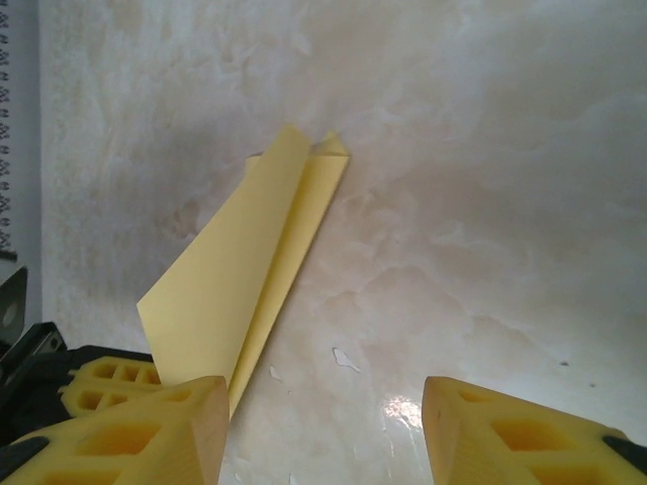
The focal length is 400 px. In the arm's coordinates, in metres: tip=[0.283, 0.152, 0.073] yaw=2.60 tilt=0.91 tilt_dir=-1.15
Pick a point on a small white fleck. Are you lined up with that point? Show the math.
Small white fleck: at (345, 359)
Spot straight below the gripper: (457, 350)
Gap right in the picture ≈ -0.053 m
Gap up in the picture ≈ -0.012 m
Picture right, in the arm's axes = (cos(yaw), sin(yaw)) = (cos(2.60), sin(2.60)) = (-0.857, 0.516)
Picture up, in the arm's axes = (-sin(yaw), cos(yaw)) = (-0.516, -0.857)
Move = gap right × picture right + gap up × picture up = -0.053 × (-0.857, 0.516) + (-0.012) × (-0.516, -0.857) = (0.052, -0.017) m
Goal = tip + move = (0.283, 0.152) + (0.052, -0.017) = (0.335, 0.135) m
Distance to move = √(0.052² + (-0.017)²) = 0.055 m
Lined up (within 0.02 m)? 0.055 ≥ 0.02, so no
